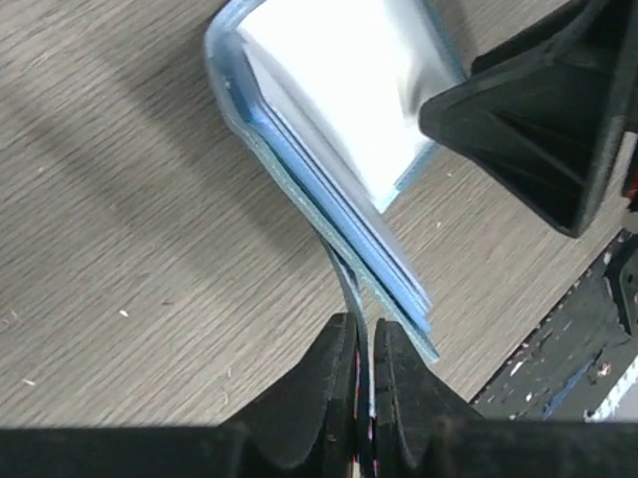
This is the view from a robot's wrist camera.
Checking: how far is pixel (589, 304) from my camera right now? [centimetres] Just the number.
37.7
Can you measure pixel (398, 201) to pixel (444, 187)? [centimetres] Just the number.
2.8
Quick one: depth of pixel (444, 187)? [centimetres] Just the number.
28.0
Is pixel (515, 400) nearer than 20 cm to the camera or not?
no
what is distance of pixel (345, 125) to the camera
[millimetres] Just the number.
237
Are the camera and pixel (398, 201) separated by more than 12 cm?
yes
